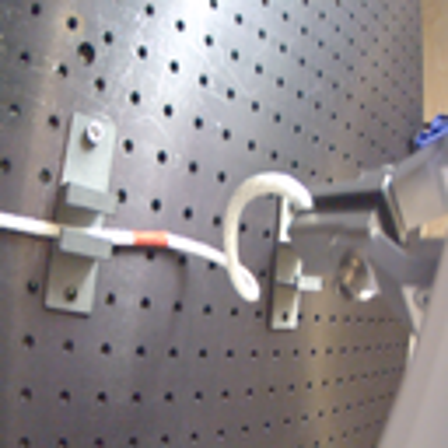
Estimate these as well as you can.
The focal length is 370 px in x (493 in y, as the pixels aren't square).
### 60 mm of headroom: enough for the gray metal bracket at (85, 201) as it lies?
yes

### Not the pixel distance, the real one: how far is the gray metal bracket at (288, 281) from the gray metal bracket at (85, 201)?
172 mm

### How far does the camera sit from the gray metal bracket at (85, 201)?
185 mm

